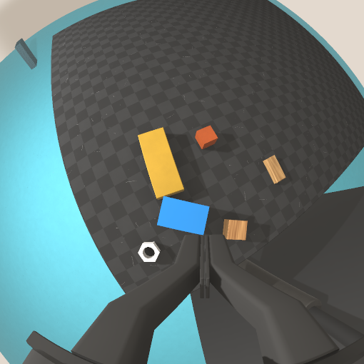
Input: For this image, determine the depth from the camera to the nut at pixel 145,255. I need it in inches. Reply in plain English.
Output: From where the picture was taken, the nut at pixel 145,255 is about 13.0 in away.
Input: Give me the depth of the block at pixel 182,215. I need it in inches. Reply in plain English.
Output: From the lens, the block at pixel 182,215 is about 11.8 in away.
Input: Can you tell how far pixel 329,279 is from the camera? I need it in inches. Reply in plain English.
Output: The distance from the camera to pixel 329,279 is 15.8 in.
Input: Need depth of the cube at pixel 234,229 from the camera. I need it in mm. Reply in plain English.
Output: Looking through the camera, the cube at pixel 234,229 is about 320 mm away.
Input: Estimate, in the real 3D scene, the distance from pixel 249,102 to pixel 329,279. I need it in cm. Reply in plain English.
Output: The distance of pixel 249,102 from pixel 329,279 is about 68.5 cm.
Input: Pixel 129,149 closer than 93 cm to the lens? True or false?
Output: True.
